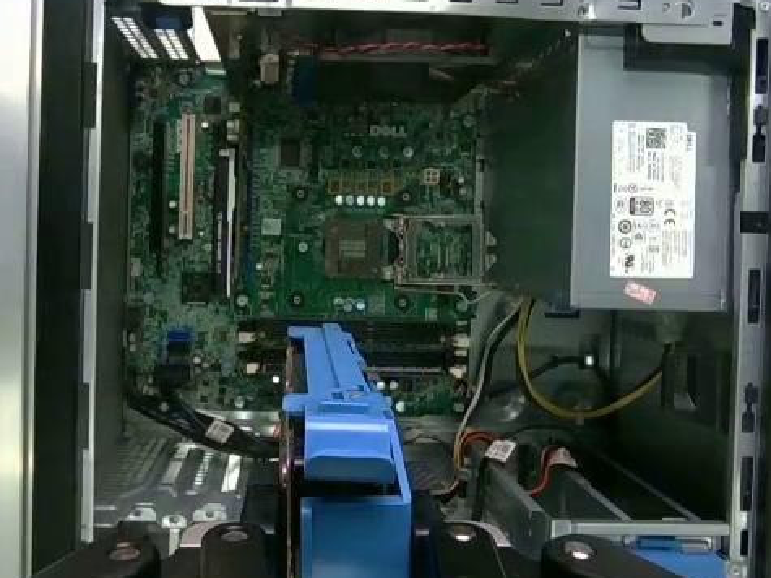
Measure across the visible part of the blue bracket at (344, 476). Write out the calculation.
True size ≈ 2.0 cm
Edges: (306, 480), (405, 472)
Size in pixels = √((405 − 306)² + (480 − 472)²) = 99 px
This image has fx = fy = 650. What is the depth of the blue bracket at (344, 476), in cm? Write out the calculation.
Depth = focal length × true size / size in pixels = 650 × 2.0 / 99 = 13.1 cm
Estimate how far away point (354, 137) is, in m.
0.46
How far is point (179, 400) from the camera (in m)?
0.40
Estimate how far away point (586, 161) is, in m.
0.32
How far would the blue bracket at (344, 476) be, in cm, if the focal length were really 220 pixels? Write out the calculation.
Depth = focal length × true size / size in pixels = 220 × 2.0 / 99 = 4.4 cm
